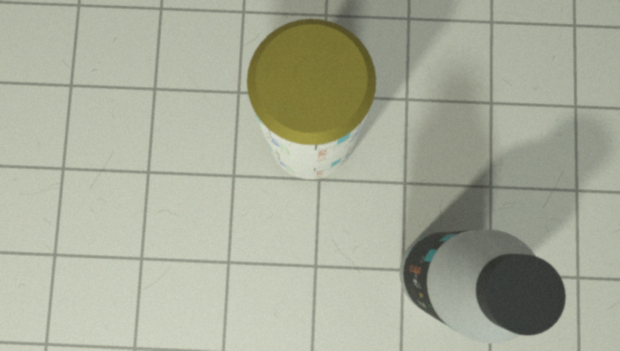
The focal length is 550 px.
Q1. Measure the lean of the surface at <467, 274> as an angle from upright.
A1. 24 deg

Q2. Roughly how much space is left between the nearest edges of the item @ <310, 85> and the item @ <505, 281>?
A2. 65 mm

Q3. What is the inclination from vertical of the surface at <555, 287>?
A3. 90 deg

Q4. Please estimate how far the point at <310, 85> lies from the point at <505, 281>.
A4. 106 mm

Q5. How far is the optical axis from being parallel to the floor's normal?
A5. 7 deg

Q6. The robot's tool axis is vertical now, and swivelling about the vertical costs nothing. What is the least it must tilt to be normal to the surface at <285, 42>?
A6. 0 deg

